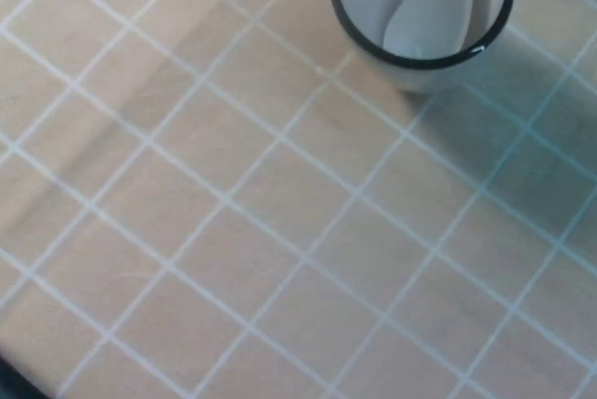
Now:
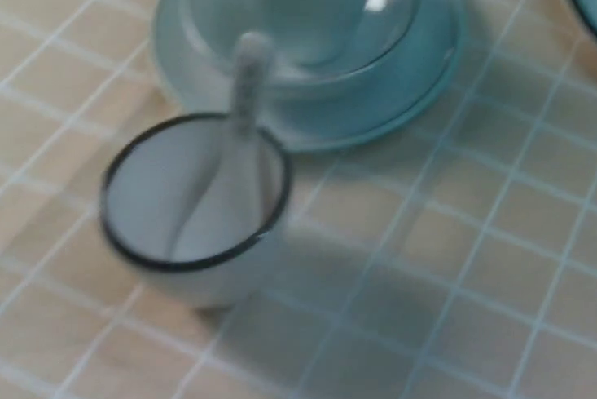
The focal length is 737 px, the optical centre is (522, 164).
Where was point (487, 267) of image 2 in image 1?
out of view
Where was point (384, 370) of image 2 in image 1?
[563, 188]
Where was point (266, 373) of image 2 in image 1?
[455, 165]
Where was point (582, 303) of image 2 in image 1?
out of view
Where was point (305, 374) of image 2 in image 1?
[490, 174]
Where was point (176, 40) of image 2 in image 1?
out of view
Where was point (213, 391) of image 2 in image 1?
[407, 170]
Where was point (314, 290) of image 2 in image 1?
[507, 95]
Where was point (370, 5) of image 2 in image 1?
out of view
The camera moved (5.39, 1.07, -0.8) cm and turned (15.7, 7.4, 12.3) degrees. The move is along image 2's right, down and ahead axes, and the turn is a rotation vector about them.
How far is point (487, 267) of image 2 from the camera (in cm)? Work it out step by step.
Match in image 1: out of view, so can't triangulate
Depth by eye ≈ 40.0 cm
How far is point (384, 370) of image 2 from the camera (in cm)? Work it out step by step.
Match in image 1: (563, 188)
Lens distortion: small
With the camera's turn undone = (563, 188) rotated by (-15.7, -7.4, -12.3) degrees = (494, 397)
Shift in x = 494 - 384 = 110 px
Pixels from centre = 494 - 522 = -28 px
Depth = (focal length · move right - pixels from centre · move ahead) / shift = (737 · 5.39 - (-28) · (-0.8)) / 110 = (3972.43 - 22.4) / 110 = 3950.03 / 110 = 35.9 cm
